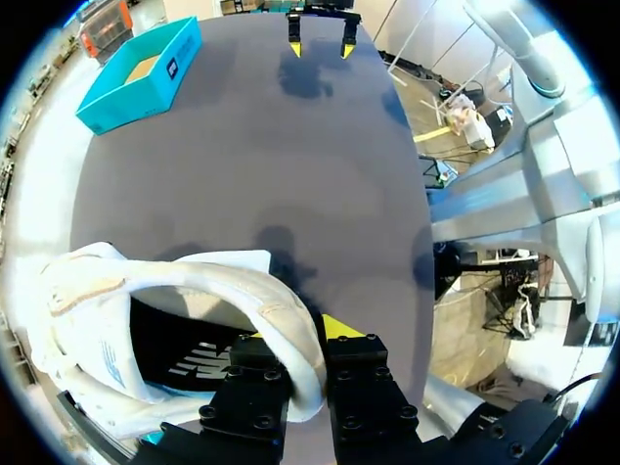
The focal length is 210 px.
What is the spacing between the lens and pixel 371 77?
1.607 ft

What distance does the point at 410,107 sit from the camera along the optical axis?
4.939ft

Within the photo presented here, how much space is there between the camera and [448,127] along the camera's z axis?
1584 millimetres

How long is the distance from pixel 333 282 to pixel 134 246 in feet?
1.393

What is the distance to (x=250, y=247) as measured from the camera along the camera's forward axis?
0.364 m

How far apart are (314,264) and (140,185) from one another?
421 mm

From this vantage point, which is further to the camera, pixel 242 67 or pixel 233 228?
pixel 242 67

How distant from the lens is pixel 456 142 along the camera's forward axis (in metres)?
1.582

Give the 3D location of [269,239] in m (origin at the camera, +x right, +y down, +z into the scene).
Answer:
(-0.074, 0.012, 0.372)

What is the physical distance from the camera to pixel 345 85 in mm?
464

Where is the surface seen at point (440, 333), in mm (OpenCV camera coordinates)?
(1020, 779, 1236)

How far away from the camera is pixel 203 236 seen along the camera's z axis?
1.152 ft

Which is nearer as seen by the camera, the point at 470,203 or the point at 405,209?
the point at 405,209

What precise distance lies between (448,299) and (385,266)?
4.397ft

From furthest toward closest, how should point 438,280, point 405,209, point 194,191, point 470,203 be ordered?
point 438,280, point 470,203, point 405,209, point 194,191

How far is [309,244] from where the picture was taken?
0.384 m

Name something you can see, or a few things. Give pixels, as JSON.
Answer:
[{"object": "white shoe", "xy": [256, 290]}]

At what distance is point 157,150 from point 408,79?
2377 millimetres
